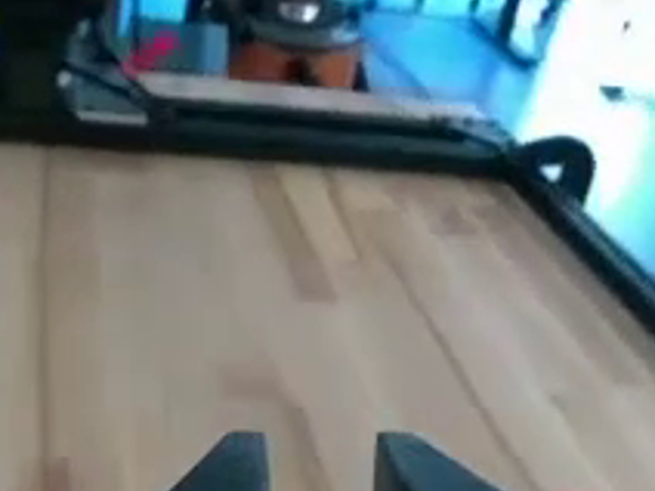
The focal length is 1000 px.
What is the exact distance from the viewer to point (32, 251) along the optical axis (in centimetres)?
55.4

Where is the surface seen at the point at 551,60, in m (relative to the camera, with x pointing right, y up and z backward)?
(0.979, 0.813, -4.611)

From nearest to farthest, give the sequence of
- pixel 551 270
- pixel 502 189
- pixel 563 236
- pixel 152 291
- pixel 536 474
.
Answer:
pixel 536 474, pixel 152 291, pixel 551 270, pixel 563 236, pixel 502 189

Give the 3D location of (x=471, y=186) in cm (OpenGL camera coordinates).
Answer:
(10.7, 4.3, -77.8)

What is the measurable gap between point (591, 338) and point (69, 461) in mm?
320

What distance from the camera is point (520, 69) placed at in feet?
14.320

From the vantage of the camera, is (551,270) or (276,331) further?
(551,270)

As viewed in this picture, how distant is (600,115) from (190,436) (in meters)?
4.012

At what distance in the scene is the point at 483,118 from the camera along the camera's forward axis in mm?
883

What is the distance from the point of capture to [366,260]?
2.044ft

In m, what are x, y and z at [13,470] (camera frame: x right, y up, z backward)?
(-0.125, -0.090, -0.388)

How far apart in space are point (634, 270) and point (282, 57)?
6.982 feet

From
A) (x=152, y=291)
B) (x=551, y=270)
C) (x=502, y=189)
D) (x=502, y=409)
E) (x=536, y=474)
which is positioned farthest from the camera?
(x=502, y=189)

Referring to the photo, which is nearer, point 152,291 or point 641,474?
point 641,474

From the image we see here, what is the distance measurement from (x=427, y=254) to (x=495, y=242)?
65 mm

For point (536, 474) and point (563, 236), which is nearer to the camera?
point (536, 474)

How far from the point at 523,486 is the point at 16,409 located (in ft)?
0.736

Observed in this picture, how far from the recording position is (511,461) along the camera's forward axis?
1.510 ft

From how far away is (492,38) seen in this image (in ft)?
15.748

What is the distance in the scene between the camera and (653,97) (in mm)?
4382

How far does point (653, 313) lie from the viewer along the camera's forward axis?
611 mm

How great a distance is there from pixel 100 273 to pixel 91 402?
0.123 meters

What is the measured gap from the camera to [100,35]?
27.24 inches
